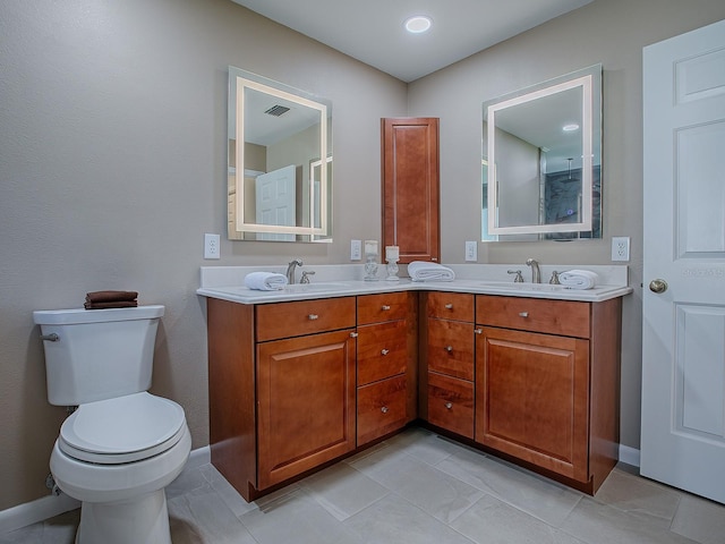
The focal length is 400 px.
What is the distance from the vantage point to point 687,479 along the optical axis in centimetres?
172

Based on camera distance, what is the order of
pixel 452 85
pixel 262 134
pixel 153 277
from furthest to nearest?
pixel 452 85 → pixel 262 134 → pixel 153 277

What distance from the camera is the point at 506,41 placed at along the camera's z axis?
2424mm

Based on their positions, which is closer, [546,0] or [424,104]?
[546,0]

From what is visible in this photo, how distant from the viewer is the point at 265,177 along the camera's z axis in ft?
7.15

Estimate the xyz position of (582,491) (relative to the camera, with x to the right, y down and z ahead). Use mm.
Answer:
(954, 949, 1720)

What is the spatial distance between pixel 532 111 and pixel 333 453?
2.16 m

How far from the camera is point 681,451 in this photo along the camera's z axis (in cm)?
175

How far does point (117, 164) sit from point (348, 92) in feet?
4.95

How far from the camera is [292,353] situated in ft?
5.67

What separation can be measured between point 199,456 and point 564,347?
1.80 metres

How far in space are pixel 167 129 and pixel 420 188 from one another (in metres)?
1.63

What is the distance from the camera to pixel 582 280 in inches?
72.4

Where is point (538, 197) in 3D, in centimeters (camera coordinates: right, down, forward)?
(101, -43, 229)

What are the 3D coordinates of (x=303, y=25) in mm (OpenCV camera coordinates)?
(-340, -1408, 2270)

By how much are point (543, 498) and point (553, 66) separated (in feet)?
7.25

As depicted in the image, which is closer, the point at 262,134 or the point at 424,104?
the point at 262,134

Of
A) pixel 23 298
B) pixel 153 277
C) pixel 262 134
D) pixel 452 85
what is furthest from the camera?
pixel 452 85

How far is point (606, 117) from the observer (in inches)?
80.3

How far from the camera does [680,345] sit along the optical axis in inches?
69.1

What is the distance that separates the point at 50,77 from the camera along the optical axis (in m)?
1.56

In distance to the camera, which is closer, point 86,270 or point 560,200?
point 86,270

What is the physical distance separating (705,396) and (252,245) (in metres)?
2.22
